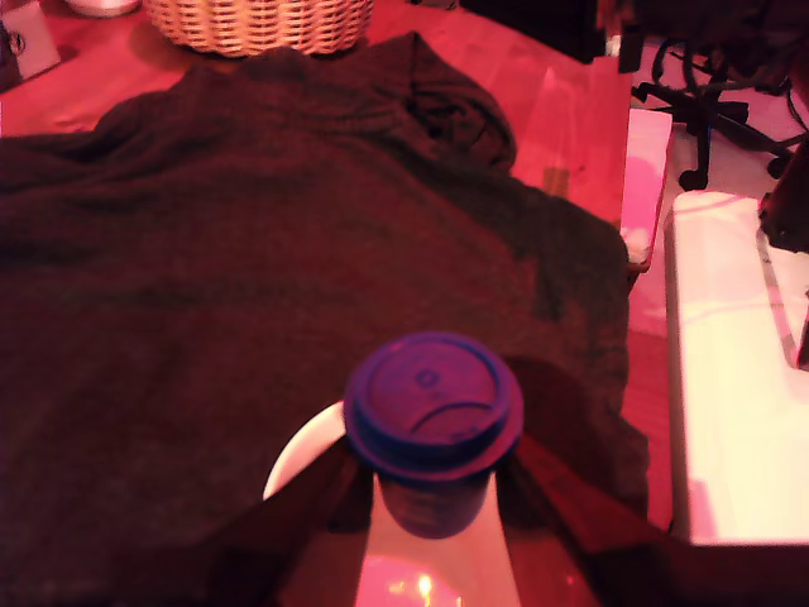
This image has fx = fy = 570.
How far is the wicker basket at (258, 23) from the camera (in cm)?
52.9
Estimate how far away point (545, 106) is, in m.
0.522
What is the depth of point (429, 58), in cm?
46.1
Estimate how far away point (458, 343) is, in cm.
11.7
